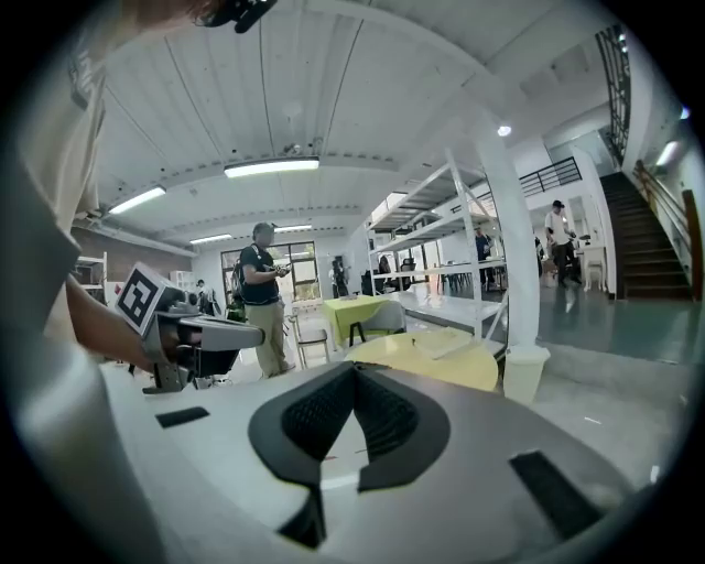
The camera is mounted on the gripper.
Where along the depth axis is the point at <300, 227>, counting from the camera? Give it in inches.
Approximately 170.6 in.

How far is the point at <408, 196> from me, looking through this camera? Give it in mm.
The depth is 1719 mm.

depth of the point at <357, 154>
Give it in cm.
That's 226.3 cm.

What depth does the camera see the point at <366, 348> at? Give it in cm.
Estimated at 78.0 cm.

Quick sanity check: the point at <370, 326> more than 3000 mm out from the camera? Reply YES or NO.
NO

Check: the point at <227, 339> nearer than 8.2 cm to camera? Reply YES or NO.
NO

